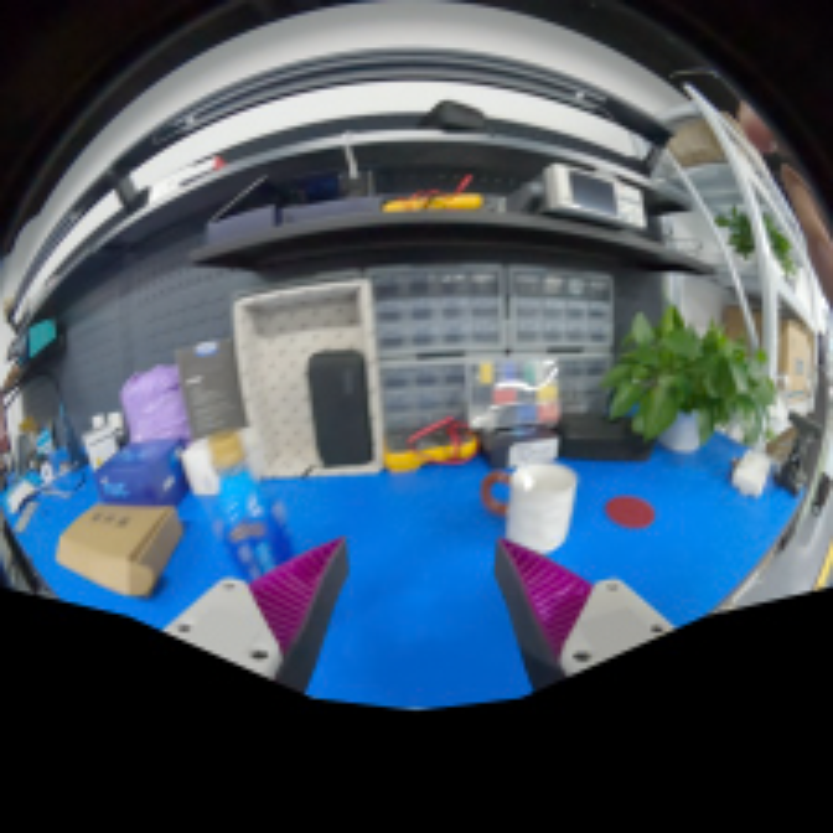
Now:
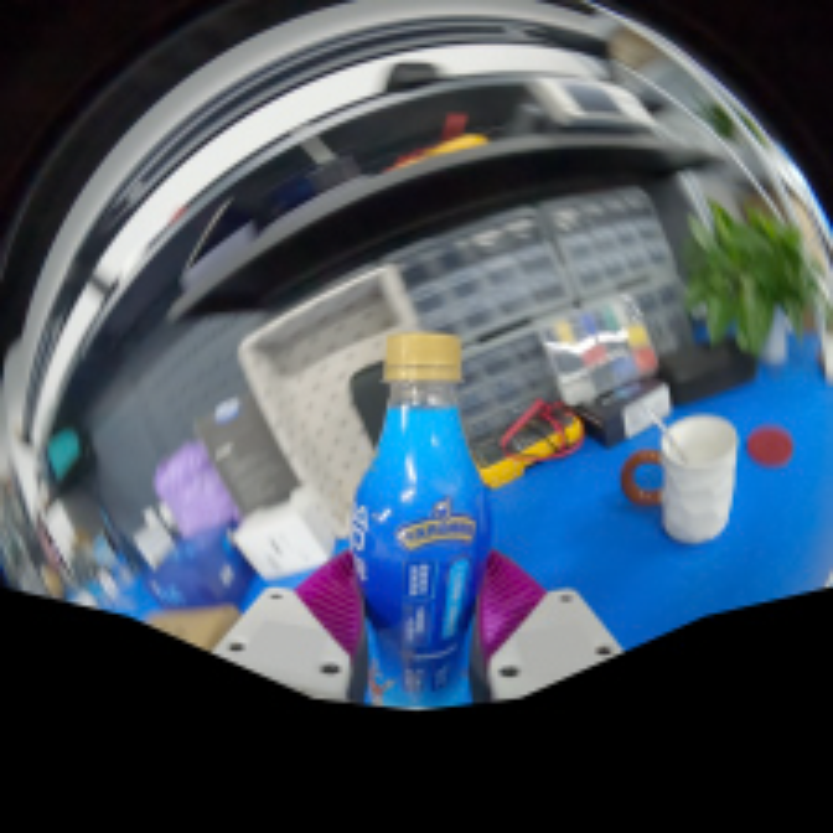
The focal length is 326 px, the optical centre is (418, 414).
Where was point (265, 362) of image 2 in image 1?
[250, 321]
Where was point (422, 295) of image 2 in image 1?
[385, 308]
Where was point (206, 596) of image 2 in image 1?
[147, 497]
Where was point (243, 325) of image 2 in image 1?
[236, 278]
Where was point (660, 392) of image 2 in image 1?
[549, 441]
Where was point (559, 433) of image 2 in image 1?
[456, 446]
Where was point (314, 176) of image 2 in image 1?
[341, 179]
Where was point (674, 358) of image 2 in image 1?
[576, 420]
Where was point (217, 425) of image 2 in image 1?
[194, 358]
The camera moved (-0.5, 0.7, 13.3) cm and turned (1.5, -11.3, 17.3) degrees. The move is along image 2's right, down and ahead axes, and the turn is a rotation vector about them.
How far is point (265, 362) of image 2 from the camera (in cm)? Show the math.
Same point in image 1: (250, 321)
Lens distortion: too large to triangulate
Depth by eye ≈ 47.3 cm
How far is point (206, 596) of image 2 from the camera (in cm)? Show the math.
Same point in image 1: (147, 497)
Lens distortion: too large to triangulate
Depth by eye ≈ 34.8 cm
